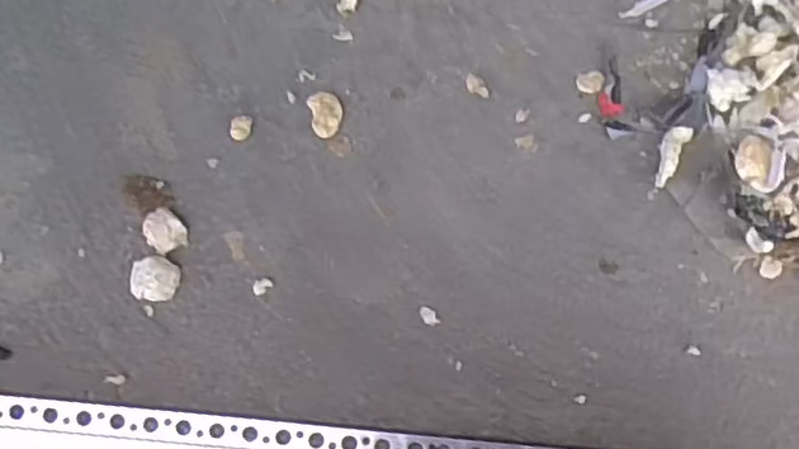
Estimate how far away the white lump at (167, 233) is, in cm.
47.3
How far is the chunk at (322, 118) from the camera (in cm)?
50.8
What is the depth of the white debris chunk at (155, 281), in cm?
46.6
